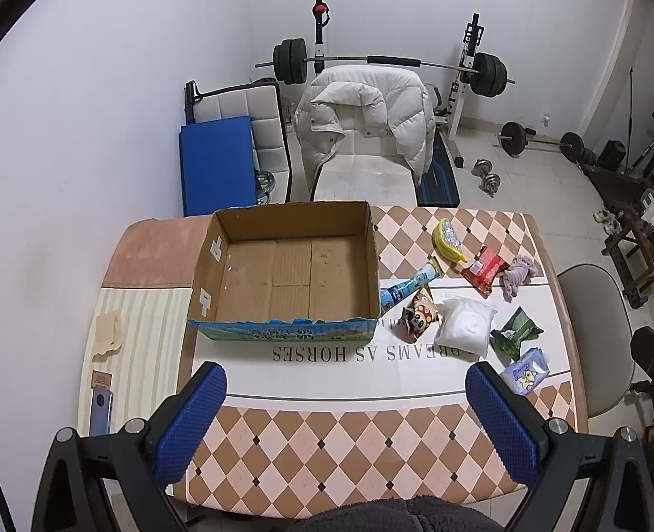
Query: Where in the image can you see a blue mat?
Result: (217, 165)
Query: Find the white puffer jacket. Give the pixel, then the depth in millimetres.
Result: (366, 112), 1089 mm
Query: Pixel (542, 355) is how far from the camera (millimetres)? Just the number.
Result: 441
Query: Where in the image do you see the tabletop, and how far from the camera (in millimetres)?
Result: (343, 455), 422 mm
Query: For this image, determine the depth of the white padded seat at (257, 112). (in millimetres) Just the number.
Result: 1029
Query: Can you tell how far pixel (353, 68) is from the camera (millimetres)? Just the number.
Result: 986
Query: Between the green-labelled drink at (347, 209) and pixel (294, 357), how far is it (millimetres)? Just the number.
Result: can't see any green-labelled drink
